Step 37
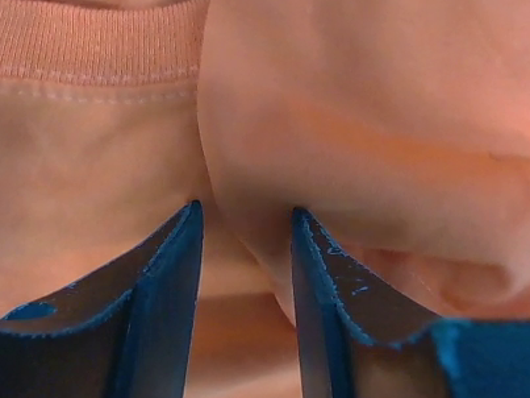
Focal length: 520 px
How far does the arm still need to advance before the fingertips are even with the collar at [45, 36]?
0.016 m
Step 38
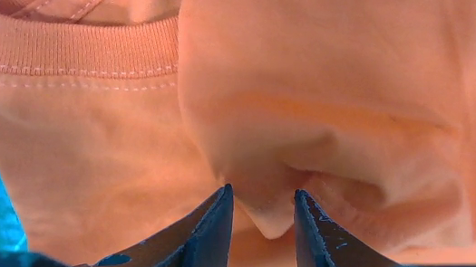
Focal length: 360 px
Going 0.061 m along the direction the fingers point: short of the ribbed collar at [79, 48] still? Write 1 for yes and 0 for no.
0
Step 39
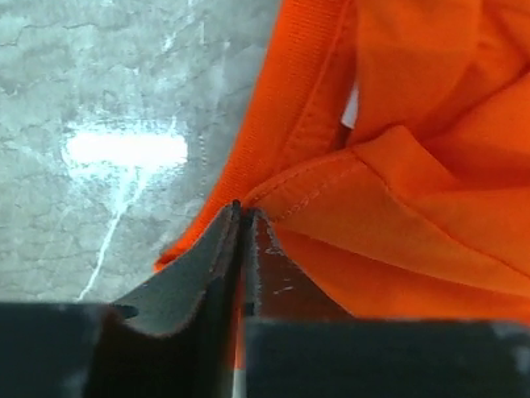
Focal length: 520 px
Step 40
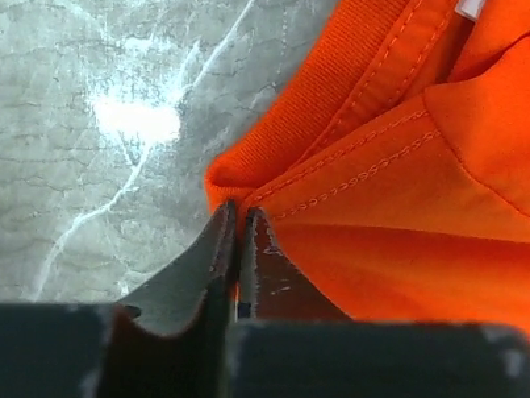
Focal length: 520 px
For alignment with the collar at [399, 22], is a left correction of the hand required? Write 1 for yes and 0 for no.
0
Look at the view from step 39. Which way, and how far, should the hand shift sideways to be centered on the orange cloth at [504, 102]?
right 0.073 m
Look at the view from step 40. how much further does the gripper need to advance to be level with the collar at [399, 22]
0.030 m
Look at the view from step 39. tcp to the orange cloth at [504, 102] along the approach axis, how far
0.023 m
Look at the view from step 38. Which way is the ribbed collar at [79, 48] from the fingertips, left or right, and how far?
left 0.066 m
